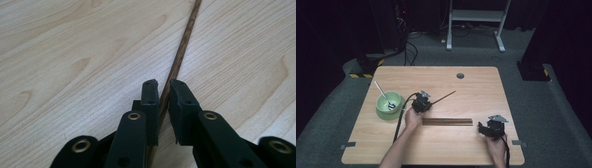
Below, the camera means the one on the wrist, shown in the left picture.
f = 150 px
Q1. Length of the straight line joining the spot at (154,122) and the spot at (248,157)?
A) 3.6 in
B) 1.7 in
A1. B

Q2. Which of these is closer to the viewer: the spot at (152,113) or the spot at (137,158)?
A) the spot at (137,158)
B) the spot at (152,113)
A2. A

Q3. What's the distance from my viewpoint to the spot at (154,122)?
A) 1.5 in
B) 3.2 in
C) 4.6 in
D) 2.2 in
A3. B

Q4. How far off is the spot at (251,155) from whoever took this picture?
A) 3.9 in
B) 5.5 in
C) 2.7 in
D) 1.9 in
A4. D

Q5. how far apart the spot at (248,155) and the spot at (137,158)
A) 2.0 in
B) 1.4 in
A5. B

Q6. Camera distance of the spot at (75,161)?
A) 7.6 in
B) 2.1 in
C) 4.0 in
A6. B

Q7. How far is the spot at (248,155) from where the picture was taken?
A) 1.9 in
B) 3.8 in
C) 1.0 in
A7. A

